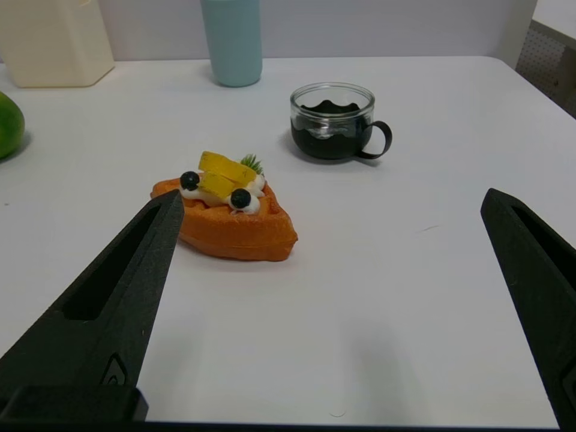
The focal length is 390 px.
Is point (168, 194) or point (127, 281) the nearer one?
point (127, 281)

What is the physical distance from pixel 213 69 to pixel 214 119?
0.112 m

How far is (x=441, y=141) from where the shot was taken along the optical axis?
1.267ft

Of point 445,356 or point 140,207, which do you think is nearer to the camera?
point 445,356

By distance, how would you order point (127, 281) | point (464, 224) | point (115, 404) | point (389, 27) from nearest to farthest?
point (115, 404) < point (127, 281) < point (464, 224) < point (389, 27)

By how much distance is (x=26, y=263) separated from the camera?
0.880 feet

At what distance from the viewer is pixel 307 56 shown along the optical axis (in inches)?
23.89

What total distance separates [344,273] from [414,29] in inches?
18.74

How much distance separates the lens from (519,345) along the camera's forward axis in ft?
0.665

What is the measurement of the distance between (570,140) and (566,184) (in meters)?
0.091

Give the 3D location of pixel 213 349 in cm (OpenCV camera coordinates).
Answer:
(-4.0, 7.2, 21.0)

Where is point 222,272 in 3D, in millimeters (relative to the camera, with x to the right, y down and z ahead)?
(-43, 37, 256)

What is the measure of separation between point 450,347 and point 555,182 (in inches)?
8.29

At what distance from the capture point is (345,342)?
0.210m

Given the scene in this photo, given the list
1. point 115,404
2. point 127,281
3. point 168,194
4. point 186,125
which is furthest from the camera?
point 186,125

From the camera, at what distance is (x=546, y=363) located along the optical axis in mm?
83

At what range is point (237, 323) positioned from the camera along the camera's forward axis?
0.223 m

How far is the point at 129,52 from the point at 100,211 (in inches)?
16.07

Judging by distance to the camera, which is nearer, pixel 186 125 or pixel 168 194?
pixel 168 194

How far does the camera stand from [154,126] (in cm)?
43.1

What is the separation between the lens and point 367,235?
27.9 centimetres

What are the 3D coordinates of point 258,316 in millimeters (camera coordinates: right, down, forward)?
(-17, 58, 226)

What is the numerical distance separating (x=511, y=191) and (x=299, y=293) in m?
0.205
